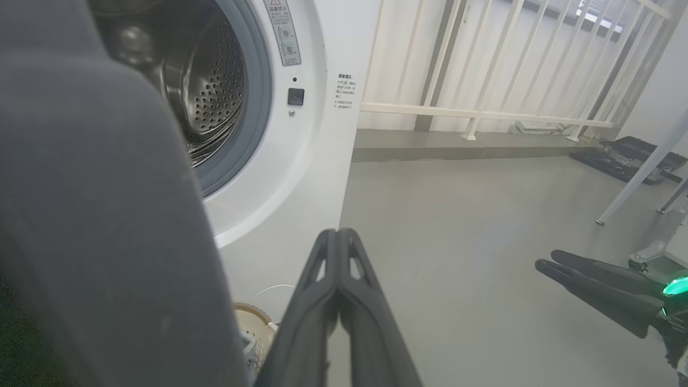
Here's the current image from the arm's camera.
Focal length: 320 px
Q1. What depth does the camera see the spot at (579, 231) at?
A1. 1.204 metres

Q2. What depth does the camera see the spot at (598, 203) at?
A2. 1.465 metres

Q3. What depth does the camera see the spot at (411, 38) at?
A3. 1.368 metres

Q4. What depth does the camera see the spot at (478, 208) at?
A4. 1.237 metres

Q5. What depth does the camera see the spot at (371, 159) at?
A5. 1.478 metres

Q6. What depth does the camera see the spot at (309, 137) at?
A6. 0.461 metres

